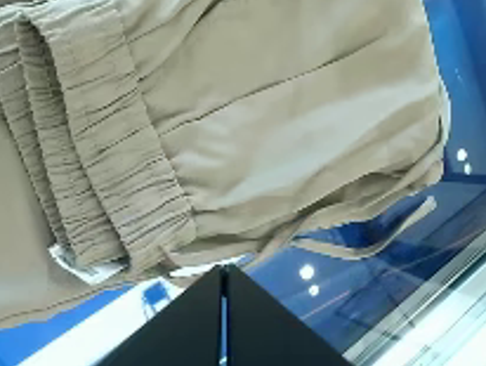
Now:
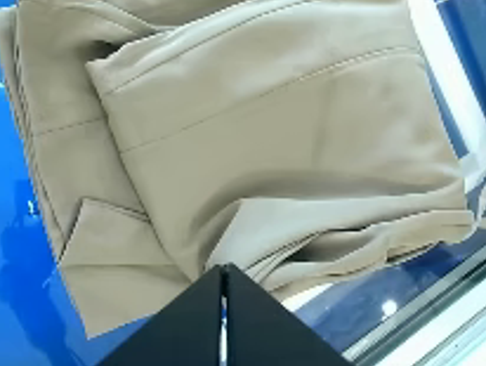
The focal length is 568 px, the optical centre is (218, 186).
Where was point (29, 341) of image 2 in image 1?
out of view
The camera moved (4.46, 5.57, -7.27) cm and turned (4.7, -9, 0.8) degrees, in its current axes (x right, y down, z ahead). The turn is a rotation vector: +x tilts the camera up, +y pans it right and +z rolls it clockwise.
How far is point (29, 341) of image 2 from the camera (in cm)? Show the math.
Match in image 1: out of view, so can't triangulate
Estimated depth ≈ 44.0 cm
